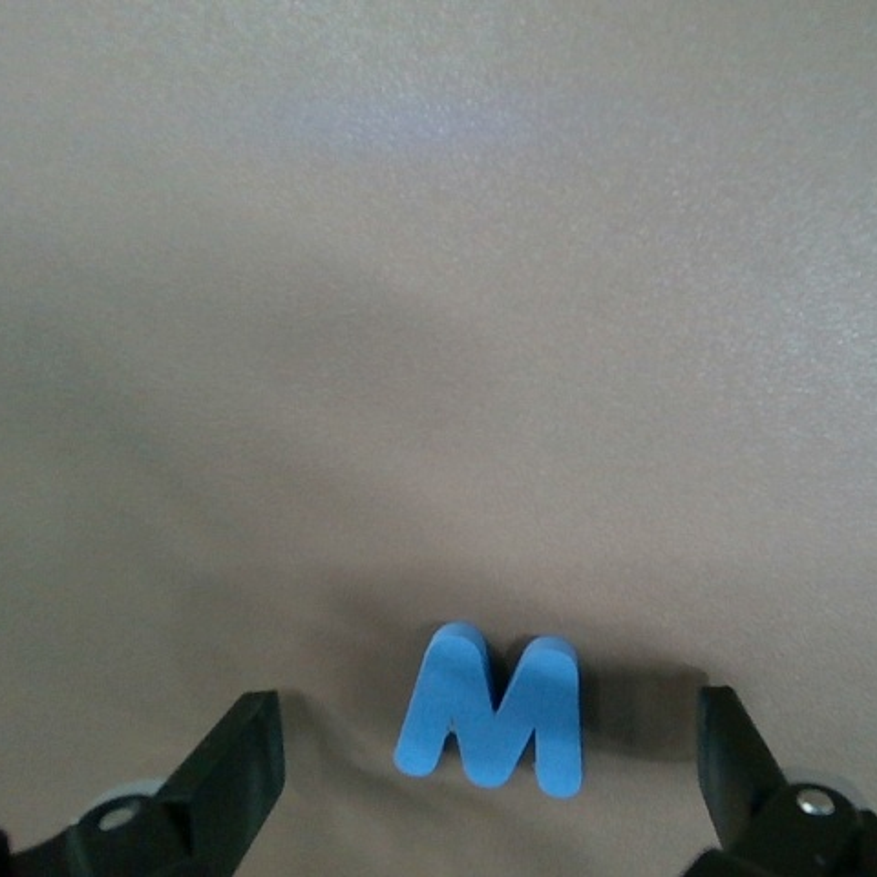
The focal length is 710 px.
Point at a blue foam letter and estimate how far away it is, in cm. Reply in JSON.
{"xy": [454, 702], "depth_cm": 14.4}
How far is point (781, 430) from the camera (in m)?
0.141
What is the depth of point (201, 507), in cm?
14.8
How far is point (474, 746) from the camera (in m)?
0.144
